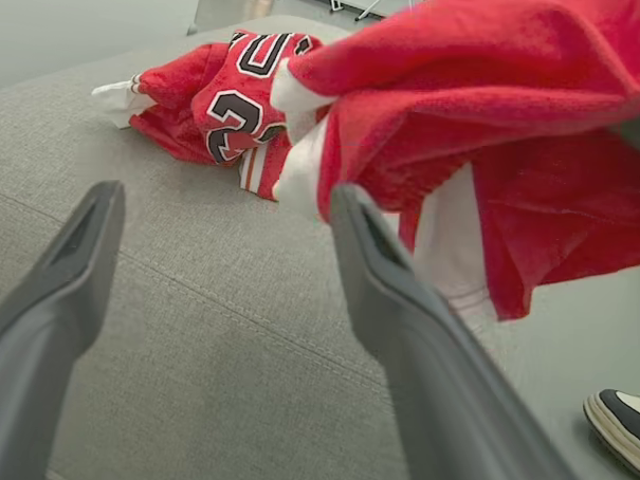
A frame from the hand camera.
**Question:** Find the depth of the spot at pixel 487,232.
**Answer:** 21.0 centimetres

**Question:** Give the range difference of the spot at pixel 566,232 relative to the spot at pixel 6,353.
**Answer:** 15.0 centimetres

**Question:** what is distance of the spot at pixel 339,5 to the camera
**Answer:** 374.2 centimetres

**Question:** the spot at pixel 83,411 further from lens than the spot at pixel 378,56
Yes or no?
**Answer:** yes

